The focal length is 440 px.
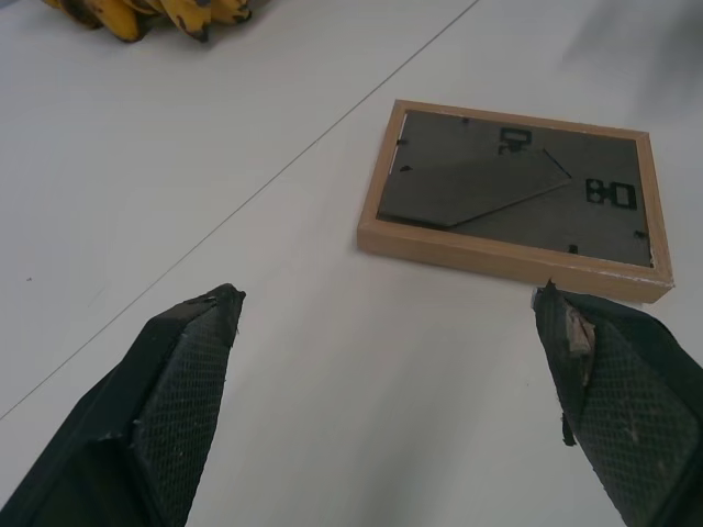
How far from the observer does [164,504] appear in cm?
6.4

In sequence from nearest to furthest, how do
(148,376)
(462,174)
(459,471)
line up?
(148,376)
(459,471)
(462,174)

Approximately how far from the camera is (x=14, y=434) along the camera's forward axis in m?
0.20

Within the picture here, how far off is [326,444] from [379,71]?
0.904 ft

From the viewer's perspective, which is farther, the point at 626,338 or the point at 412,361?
the point at 412,361

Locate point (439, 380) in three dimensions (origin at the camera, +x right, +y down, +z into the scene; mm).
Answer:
(43, 55, 208)

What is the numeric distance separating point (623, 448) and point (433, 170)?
0.20m

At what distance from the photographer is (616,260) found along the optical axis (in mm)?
217

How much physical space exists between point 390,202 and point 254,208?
0.09m

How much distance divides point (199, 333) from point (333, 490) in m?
0.13

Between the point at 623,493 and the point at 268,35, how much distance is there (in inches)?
15.75

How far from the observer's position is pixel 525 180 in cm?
24.9

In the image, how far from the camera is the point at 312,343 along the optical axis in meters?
0.22

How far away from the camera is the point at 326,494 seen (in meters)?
0.18

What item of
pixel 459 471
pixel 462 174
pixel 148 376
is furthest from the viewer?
pixel 462 174

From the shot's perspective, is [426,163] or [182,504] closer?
[182,504]

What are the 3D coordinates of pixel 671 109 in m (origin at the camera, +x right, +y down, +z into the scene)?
(0.229, -0.112, 0.305)

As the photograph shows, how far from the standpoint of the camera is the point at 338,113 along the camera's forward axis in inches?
12.32

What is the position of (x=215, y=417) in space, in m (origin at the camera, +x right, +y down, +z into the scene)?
(-0.028, 0.031, 0.088)

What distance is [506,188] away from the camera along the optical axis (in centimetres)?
24.6

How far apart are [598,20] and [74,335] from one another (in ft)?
1.51

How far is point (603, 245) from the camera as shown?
8.79 inches
